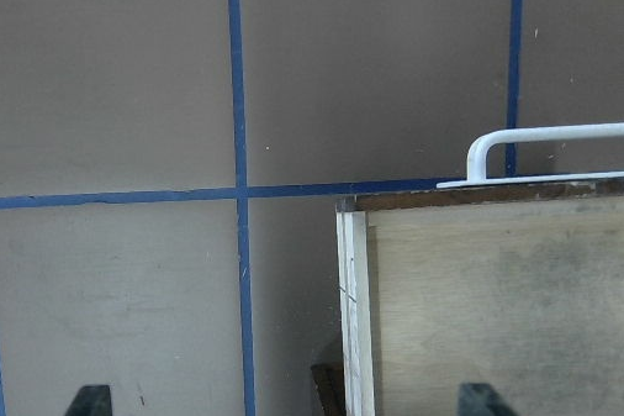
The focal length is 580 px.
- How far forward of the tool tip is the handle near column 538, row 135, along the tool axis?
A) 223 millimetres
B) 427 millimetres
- A) 223 millimetres
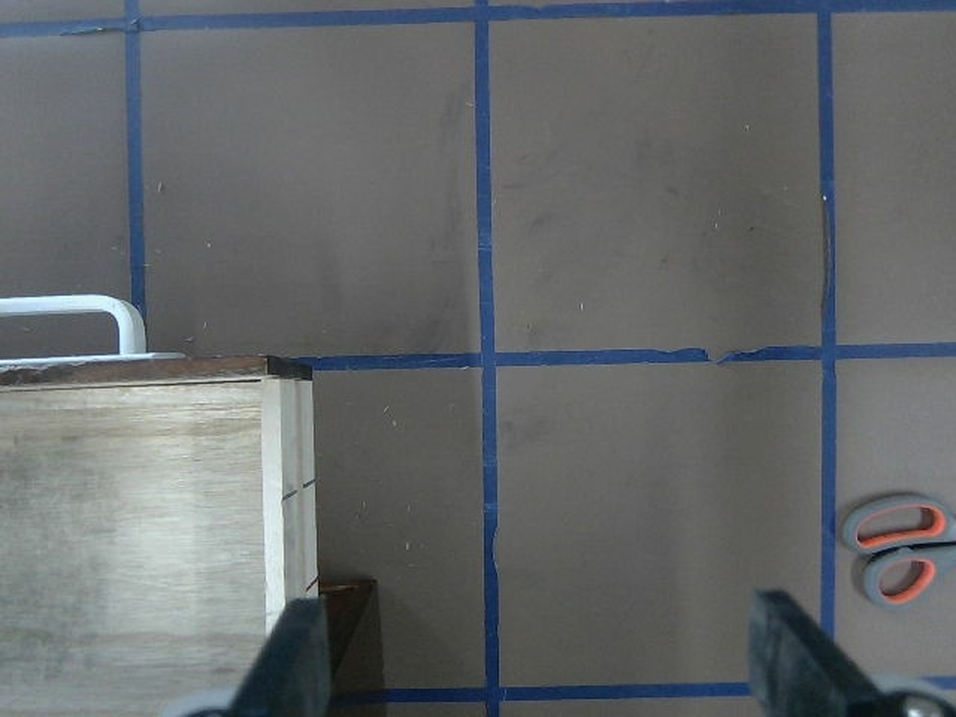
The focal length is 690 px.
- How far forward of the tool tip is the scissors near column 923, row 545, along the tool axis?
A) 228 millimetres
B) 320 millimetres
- B) 320 millimetres
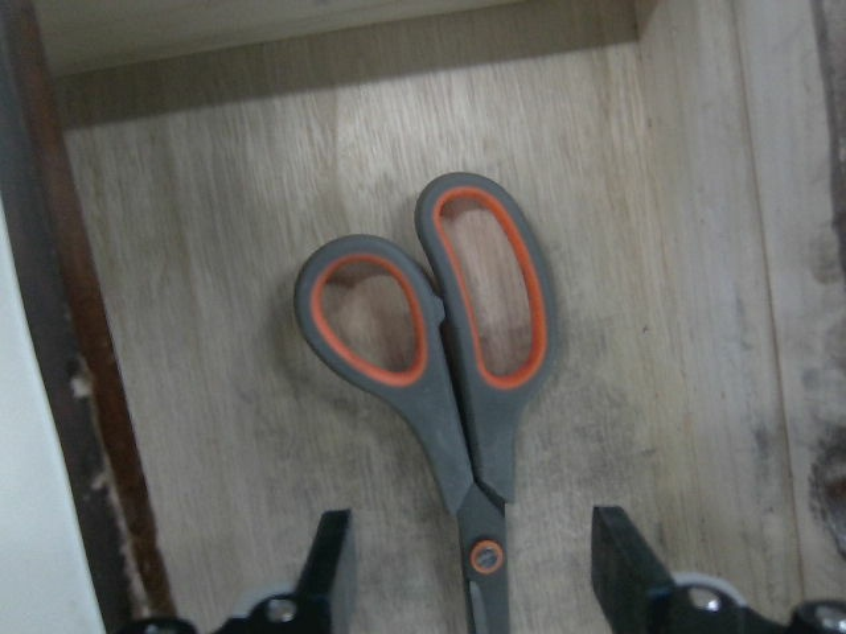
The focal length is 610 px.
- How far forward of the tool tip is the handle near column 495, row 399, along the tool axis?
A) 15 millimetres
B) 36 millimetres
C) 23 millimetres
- B) 36 millimetres
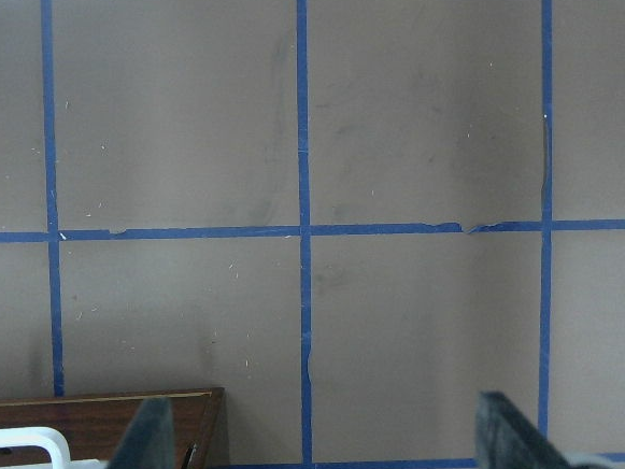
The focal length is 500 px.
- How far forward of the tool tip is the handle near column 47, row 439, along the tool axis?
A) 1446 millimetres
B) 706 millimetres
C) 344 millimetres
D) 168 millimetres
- D) 168 millimetres
